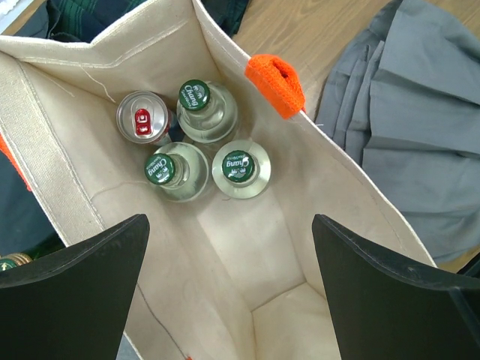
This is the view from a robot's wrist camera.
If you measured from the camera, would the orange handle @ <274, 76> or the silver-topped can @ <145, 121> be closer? orange handle
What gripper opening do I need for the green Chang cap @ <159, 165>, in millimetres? 26
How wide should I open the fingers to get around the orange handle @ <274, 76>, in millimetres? 23
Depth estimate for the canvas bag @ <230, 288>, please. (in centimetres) 38.1
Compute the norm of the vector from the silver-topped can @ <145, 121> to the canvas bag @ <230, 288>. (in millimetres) 232
